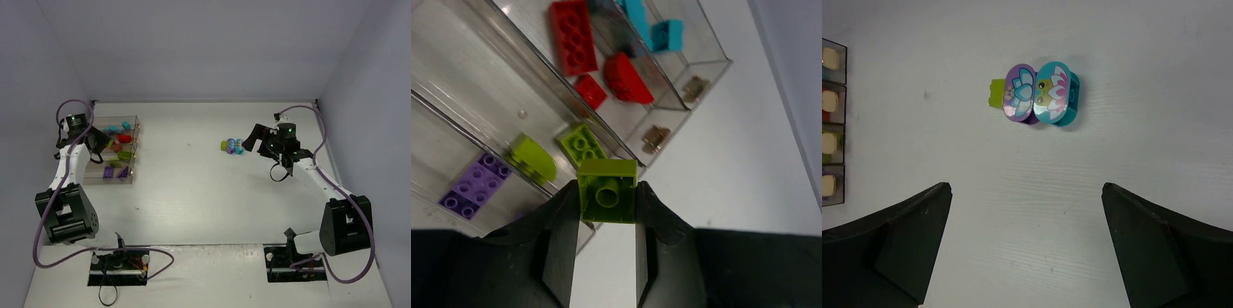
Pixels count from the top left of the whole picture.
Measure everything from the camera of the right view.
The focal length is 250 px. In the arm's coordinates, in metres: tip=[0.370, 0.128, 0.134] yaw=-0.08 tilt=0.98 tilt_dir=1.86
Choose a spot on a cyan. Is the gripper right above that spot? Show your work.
Cyan: pixel (1054, 93)
Where the gripper would land: (1087, 176)
Error right in the picture ≈ -0.024 m
Error up in the picture ≈ 0.083 m
Picture right, in the arm's axes = (cos(yaw), sin(yaw)) = (cos(-0.08), sin(-0.08)) = (0.997, -0.080)
Picture up, in the arm's axes = (-sin(yaw), cos(yaw)) = (0.080, 0.997)
Move = error right × picture right + error up × picture up = -0.024 × (0.997, -0.080) + 0.083 × (0.080, 0.997) = (-0.017, 0.085) m
New position = tip + move = (0.370, 0.128) + (-0.017, 0.085) = (0.353, 0.213) m
Length of the move = √((-0.017)² + 0.085²) = 0.087 m
Lined up (within 0.02 m)? 0.087 ≥ 0.02, so no
